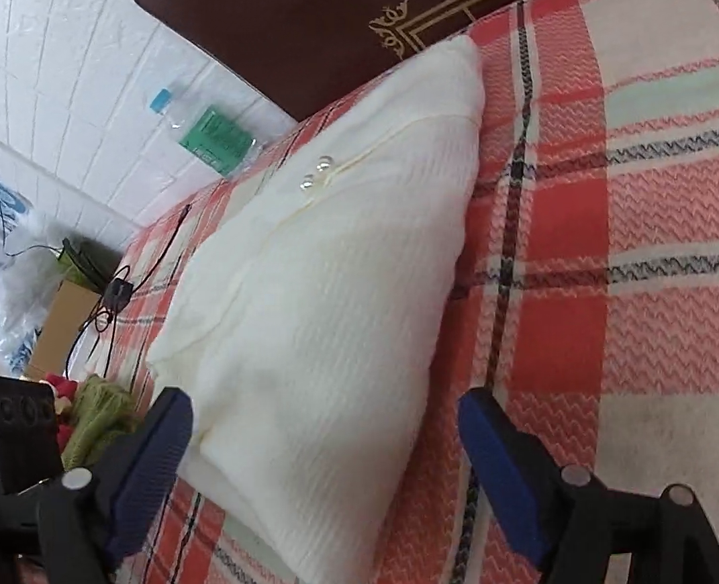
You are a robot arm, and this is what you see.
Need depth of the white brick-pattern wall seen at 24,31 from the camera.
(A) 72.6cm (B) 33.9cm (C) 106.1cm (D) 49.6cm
B
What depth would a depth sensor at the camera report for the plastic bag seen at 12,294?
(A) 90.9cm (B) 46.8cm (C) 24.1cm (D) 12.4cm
A
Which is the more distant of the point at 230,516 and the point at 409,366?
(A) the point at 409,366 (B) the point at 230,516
B
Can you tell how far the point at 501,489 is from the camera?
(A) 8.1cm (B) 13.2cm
A
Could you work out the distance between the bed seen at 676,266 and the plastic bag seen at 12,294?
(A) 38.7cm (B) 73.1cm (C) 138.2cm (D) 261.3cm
C
